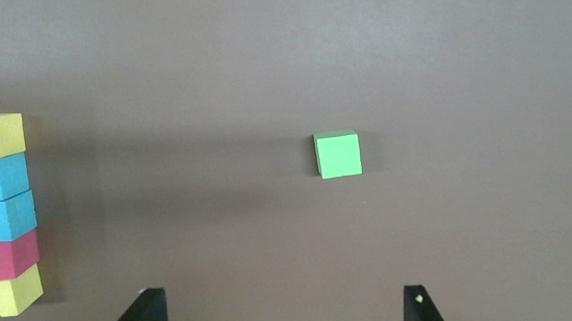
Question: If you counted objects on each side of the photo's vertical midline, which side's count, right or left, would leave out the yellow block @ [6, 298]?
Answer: right

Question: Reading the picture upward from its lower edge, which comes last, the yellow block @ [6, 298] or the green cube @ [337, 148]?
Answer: the green cube

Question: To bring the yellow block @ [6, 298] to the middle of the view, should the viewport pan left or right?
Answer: left

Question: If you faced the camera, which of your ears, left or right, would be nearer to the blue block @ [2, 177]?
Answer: right

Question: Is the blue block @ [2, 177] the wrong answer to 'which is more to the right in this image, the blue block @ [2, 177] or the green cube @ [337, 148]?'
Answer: yes

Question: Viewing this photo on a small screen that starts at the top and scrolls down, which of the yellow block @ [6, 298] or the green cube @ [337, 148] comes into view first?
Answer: the green cube

